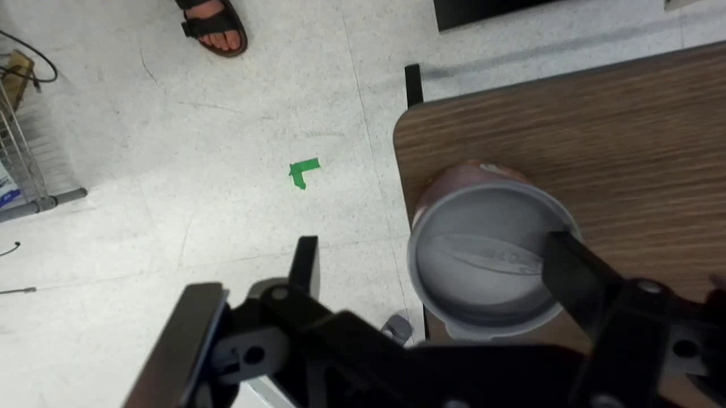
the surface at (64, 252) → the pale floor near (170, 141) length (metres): 0.500
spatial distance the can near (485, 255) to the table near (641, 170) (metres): 0.092
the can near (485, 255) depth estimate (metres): 0.151
